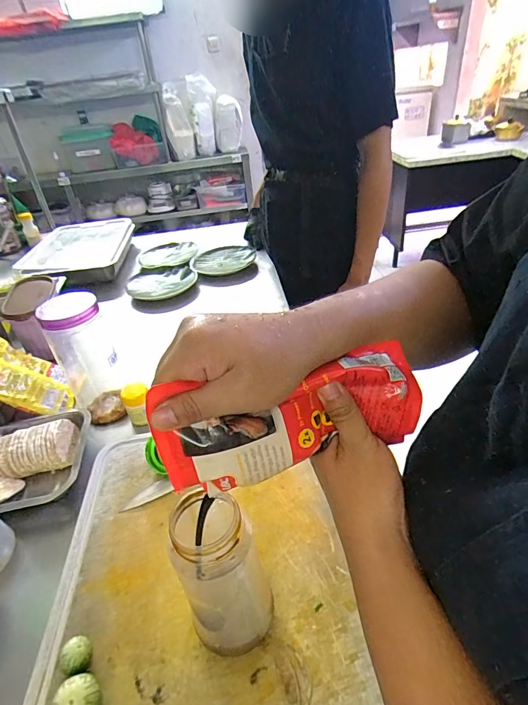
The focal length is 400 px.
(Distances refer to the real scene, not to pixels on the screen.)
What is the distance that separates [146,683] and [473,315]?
44.5 cm

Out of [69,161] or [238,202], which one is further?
[238,202]

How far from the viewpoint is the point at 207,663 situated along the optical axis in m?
0.37

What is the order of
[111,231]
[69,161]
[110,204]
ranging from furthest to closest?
[110,204] → [69,161] → [111,231]

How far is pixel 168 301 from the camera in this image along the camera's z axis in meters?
1.03

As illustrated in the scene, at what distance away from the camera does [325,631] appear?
383 mm

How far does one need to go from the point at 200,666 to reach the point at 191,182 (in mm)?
2477

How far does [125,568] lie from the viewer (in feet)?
1.49

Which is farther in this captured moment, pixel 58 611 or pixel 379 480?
pixel 58 611

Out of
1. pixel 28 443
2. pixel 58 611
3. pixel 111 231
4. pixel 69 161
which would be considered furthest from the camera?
pixel 69 161

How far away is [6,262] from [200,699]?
1.35 meters

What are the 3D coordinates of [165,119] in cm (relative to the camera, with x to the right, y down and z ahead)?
(-52.0, -123.3, 210.6)

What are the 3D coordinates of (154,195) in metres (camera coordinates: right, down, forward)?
(-0.674, -0.961, 2.444)

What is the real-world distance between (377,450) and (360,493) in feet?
0.10

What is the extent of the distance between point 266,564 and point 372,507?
23.2 centimetres

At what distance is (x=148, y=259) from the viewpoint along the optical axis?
117.9cm

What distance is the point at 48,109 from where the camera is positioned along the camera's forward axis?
189.6 cm

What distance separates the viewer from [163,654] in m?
0.38

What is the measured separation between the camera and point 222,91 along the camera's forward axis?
2.13 meters

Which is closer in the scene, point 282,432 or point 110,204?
point 282,432

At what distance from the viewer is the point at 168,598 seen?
422 millimetres

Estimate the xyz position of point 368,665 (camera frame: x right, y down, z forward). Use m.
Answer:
(0.094, 0.281, 0.358)

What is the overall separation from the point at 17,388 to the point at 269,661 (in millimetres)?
564
